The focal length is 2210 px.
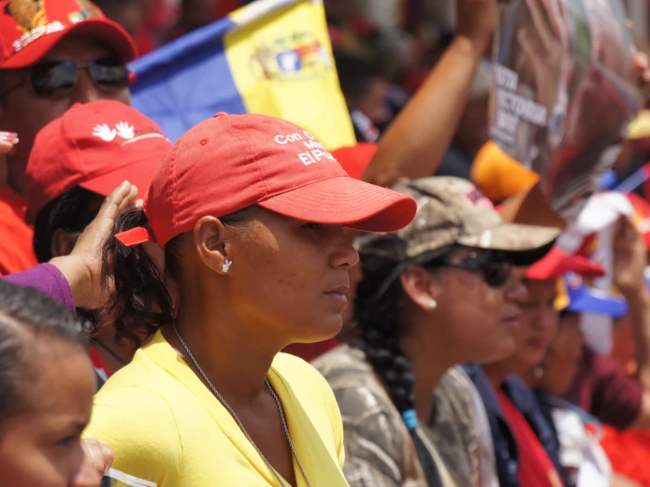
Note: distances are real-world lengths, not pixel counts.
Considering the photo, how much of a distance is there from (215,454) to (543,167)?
3.53 m

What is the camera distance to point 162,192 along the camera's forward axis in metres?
4.12

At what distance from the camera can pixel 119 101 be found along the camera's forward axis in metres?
6.11

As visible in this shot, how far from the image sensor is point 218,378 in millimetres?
4164

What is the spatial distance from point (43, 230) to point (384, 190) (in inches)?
52.2

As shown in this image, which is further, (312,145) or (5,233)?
(5,233)

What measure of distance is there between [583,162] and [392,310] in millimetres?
1322

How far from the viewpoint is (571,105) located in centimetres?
738

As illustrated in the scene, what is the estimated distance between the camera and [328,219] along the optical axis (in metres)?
3.95

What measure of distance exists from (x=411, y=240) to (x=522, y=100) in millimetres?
812

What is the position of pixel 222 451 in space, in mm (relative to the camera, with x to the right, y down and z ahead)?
(-178, 362, 3836)

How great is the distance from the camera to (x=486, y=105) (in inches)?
432

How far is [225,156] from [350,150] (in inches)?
124

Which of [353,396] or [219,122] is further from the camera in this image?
[353,396]

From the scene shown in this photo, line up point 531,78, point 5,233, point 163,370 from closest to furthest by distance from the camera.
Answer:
point 163,370, point 5,233, point 531,78

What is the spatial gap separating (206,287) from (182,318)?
0.11 metres

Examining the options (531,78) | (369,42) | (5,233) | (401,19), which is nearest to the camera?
(5,233)

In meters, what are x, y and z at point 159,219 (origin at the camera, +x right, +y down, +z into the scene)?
(-0.31, -0.05, 4.15)

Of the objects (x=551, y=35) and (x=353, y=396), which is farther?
(x=551, y=35)

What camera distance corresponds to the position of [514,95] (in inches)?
276

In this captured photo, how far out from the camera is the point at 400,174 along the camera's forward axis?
6656 millimetres

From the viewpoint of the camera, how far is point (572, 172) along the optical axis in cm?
743

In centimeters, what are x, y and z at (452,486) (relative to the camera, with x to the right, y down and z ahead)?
(35, 67, 613)
